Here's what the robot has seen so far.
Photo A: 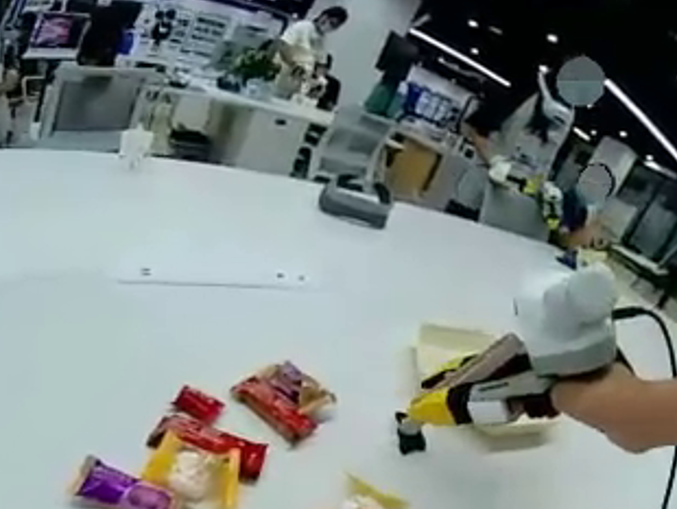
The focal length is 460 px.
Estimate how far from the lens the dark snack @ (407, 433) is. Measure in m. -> 0.40 metres or so.
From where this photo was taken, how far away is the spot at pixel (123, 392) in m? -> It's about 0.36 metres away.
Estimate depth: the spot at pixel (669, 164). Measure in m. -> 4.59 metres.
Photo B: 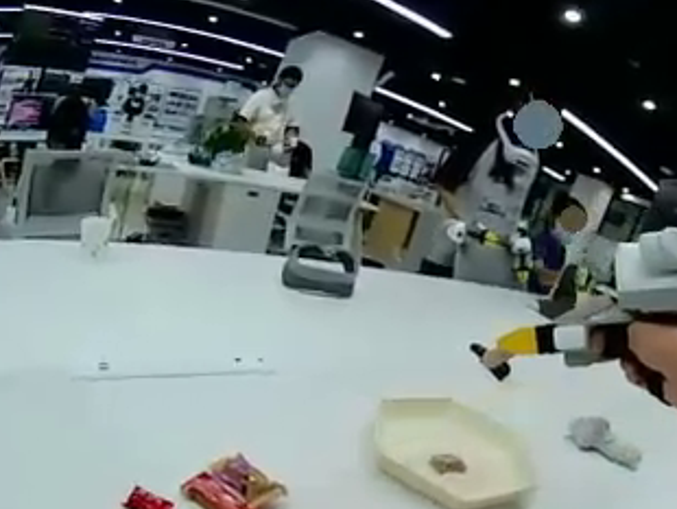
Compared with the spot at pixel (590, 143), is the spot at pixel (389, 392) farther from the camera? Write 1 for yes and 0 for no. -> 0
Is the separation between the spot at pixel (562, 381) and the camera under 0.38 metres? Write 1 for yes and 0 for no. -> 0
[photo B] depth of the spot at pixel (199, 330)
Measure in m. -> Somewhere near 0.70 metres.
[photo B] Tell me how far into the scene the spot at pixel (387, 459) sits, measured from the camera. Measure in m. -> Roughly 0.45 metres.
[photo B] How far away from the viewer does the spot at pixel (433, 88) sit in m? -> Estimated at 5.80 metres.
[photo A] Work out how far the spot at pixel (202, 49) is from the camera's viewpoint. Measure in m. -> Roughly 5.50 metres.
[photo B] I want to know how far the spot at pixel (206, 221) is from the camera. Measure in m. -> Approximately 3.13 metres.
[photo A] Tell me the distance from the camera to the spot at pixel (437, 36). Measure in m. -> About 5.68 metres.
